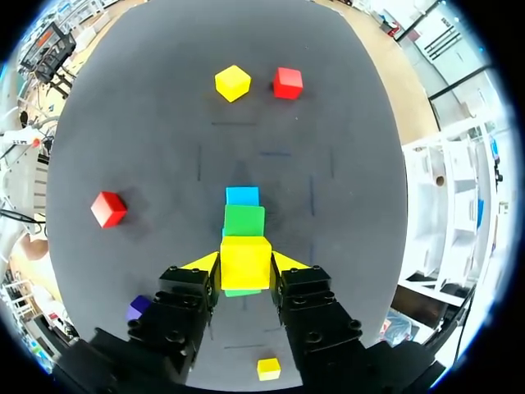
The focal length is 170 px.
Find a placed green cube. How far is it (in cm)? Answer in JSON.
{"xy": [243, 219], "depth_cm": 12.9}
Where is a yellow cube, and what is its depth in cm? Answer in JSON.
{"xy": [232, 81], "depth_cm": 16.6}
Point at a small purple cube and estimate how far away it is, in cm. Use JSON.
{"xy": [141, 303], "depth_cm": 14.9}
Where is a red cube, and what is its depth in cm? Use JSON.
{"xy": [287, 82], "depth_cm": 17.5}
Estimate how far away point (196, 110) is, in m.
0.188
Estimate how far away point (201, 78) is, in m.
0.192
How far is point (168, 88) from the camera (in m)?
0.186
